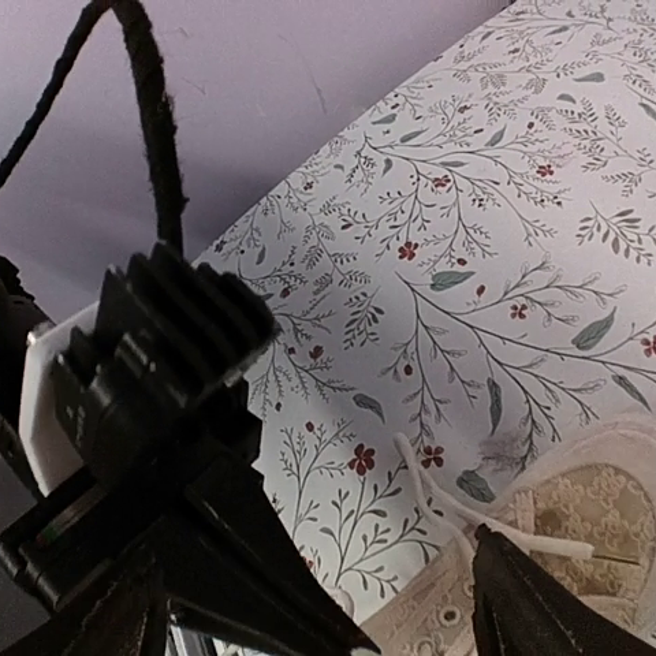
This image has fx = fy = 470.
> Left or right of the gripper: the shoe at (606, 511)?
My answer: right.
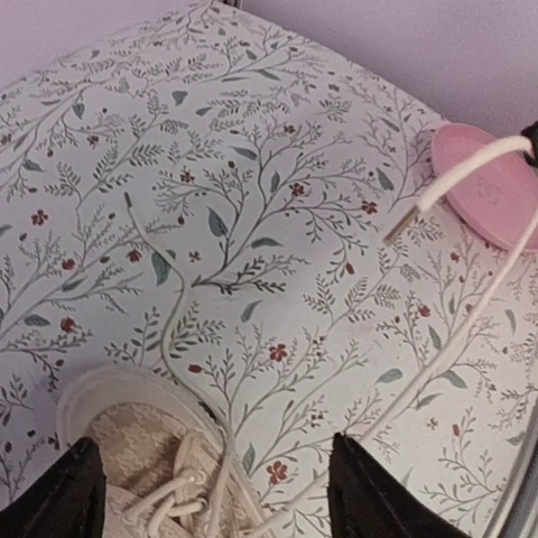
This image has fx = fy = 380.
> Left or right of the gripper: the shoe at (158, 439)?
My answer: left.
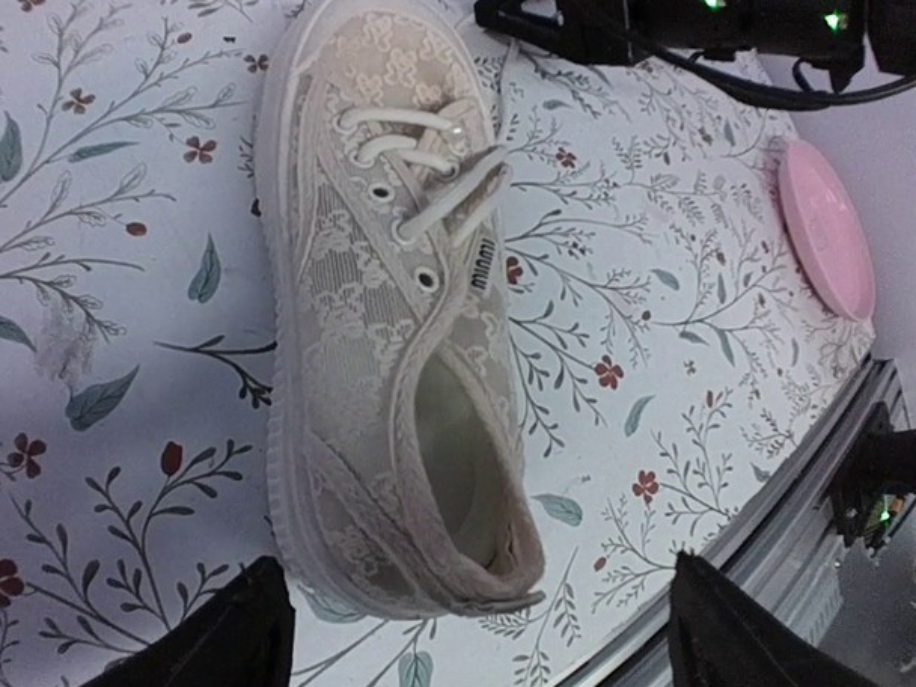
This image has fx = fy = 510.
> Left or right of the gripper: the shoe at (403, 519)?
My answer: left.
